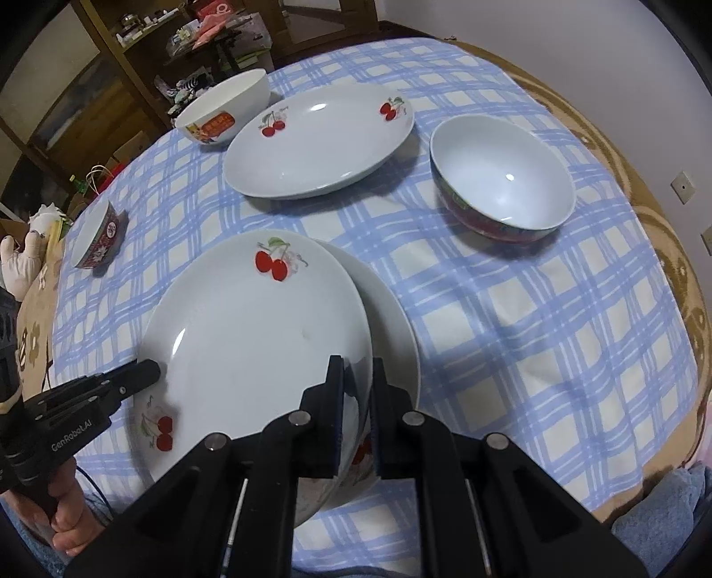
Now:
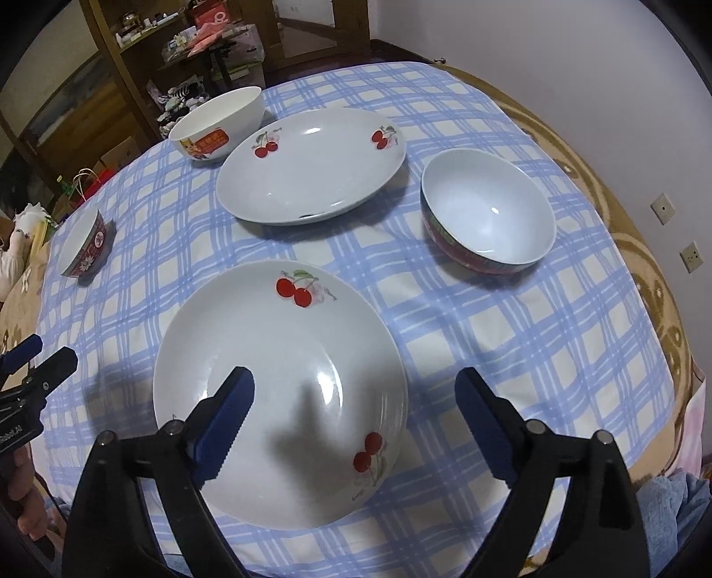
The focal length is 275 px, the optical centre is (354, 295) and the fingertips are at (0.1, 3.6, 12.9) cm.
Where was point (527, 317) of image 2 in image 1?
[548, 289]
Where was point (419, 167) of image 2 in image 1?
[429, 136]
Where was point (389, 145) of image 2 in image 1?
[398, 115]
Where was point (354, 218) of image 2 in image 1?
[364, 190]
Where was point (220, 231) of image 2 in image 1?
[228, 211]
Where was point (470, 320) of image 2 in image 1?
[489, 291]
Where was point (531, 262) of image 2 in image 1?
[551, 227]
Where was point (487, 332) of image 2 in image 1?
[506, 305]
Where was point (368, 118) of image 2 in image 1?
[375, 91]
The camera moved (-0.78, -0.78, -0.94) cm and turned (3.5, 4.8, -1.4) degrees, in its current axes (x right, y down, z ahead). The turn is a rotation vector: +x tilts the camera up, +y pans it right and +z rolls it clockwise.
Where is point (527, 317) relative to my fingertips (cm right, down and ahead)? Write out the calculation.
Same point in image 1: (548, 289)
Lens distortion: too large to triangulate
Estimated depth ≈ 17.8 cm
Right of the camera ≈ 13.0 cm
Down from the camera ≈ 1.7 cm
From the fingertips = (right, down, depth) - fingertips = (13.0, 1.7, 17.8) - (0.1, 3.6, 12.9) = (12.9, -1.9, 4.9) cm
Is that point where the fingertips would close? no
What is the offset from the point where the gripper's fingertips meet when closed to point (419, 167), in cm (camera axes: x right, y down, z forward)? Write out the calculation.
Same point in image 1: (429, 136)
Lens distortion: too large to triangulate
Estimated depth ≈ 24.5 cm
Right of the camera ≈ 6.4 cm
Down from the camera ≈ -12.6 cm
From the fingertips = (right, down, depth) - fingertips = (6.4, -12.6, 24.5) - (0.1, 3.6, 12.9) = (6.3, -16.2, 11.6) cm
Is that point where the fingertips would close? no
